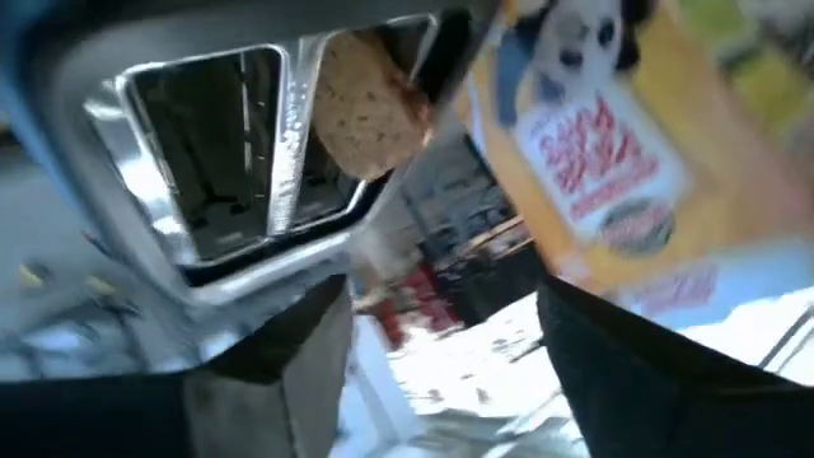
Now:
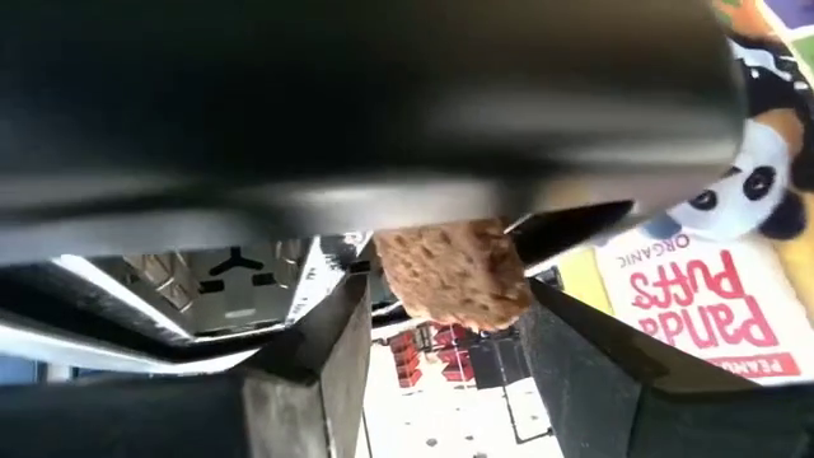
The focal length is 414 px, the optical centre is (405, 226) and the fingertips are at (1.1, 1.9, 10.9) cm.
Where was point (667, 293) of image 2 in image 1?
[568, 144]
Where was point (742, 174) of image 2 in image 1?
[593, 30]
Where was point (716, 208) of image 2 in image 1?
[583, 63]
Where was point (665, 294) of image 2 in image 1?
[568, 145]
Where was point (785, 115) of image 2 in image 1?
out of view
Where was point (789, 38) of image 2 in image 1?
out of view
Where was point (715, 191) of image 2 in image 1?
[579, 50]
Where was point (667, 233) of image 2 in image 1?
[555, 96]
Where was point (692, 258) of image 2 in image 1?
[577, 108]
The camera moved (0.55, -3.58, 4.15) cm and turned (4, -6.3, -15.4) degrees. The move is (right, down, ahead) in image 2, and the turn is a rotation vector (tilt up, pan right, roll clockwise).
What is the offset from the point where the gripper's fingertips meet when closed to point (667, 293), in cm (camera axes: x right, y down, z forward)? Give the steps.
Match in image 1: (568, 144)
Lens distortion: small
Corrected for the turn = (568, 144) rotated by (-4, 6.3, 15.4) degrees = (634, 224)
Shift in y = 224 - 293 = -69 px
Pixels from centre = 224 - 226 = -2 px
Depth = (focal length · move down - pixels from centre · move ahead) / shift = (414 · (-3.58) - (-2) · 4.15) / (-69) = (-1482.12 - (-8.3)) / (-69) = -1473.82 / (-69) = 21.4 cm
Right of the camera = (x - centre x) · depth / focal length = (667 - 405) · 21.4 / 414 = 13.5 cm
Down from the camera = (y - centre y) · depth / focal length = (293 - 226) · 21.4 / 414 = 3.5 cm
From the fingertips = (right, down, depth) - fingertips = (13.5, 3.5, 21.4) - (1.1, 1.9, 10.9) = (12.4, 1.6, 10.5) cm
Between the fingers? no
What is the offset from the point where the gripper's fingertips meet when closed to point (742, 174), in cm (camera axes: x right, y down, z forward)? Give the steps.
Match in image 1: (593, 30)
Lens distortion: small
Corrected for the turn = (593, 30) rotated by (-4, 6.3, 15.4) degrees = (689, 117)
Shift in y = 117 - 174 = -57 px
Pixels from centre = 117 - 226 = -109 px
Depth = (focal length · move down - pixels from centre · move ahead) / shift = (414 · (-3.58) - (-109) · 4.15) / (-57) = (-1482.12 - (-452.35)) / (-57) = -1029.77 / (-57) = 18.1 cm
Right of the camera ≈ 14.9 cm
Down from the camera ≈ -2.3 cm
From the fingertips = (right, down, depth) - fingertips = (14.9, -2.3, 18.1) - (1.1, 1.9, 10.9) = (13.8, -4.2, 7.2) cm
Between the fingers? no
